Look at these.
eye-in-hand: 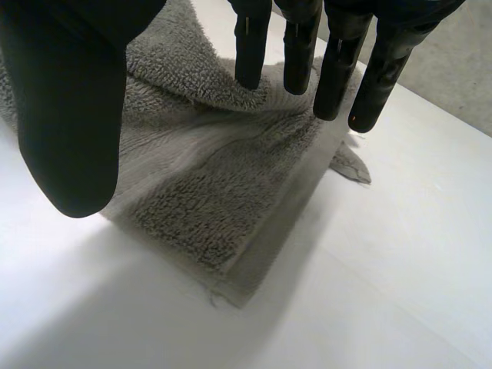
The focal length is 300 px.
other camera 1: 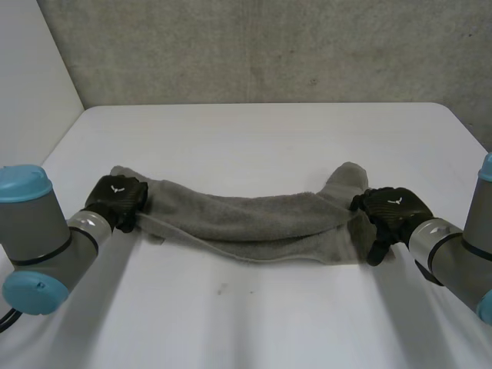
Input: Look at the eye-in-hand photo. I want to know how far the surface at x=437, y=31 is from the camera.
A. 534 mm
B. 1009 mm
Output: A. 534 mm
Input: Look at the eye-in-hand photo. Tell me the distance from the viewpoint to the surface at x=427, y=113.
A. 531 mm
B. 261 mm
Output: A. 531 mm
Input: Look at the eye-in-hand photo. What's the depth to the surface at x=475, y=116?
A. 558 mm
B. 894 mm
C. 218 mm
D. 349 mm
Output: A. 558 mm
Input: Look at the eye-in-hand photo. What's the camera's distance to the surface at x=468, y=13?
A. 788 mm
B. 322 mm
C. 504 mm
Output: C. 504 mm
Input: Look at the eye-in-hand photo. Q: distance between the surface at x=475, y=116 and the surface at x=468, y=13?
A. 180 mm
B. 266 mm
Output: A. 180 mm
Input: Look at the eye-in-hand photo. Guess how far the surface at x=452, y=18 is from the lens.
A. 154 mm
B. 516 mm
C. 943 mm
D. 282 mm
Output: B. 516 mm
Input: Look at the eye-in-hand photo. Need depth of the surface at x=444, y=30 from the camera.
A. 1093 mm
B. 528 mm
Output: B. 528 mm
